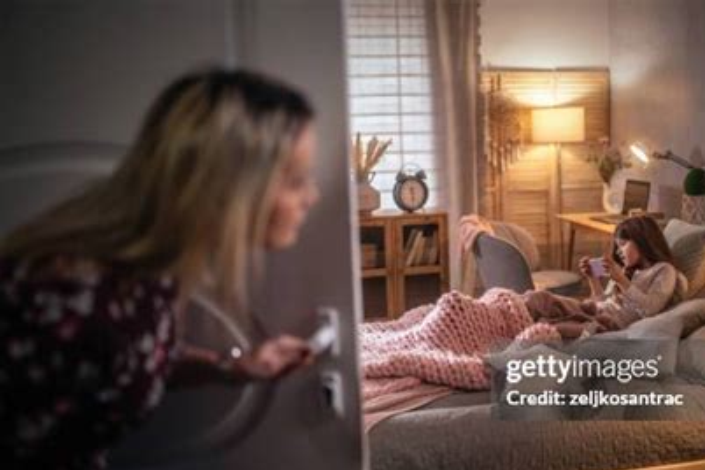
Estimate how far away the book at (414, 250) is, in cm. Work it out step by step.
Edges: (420, 230), (411, 266)
True size ≈ 16.5 cm
Apparent size = √((420 - 411)² + (266 - 230)²) = 37 px
Focal length ≈ 820 px
Depth = focal length × true size / apparent size = 820 × 16.5 / 37 = 365.7 cm
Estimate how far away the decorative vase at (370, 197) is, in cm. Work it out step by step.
Edges: (368, 181), (368, 214)
True size ≈ 14.1 cm
Apparent size = 214 - 181 = 33 px
Depth = focal length × true size / apparent size = 820 × 14.1 / 33 = 350.4 cm
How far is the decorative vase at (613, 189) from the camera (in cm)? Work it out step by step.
Edges: (620, 169), (614, 213)
True size ≈ 21.4 cm
Apparent size = √((620 - 614)² + (213 - 169)²) = 44 px
Depth = focal length × true size / apparent size = 820 × 21.4 / 44 = 398.8 cm
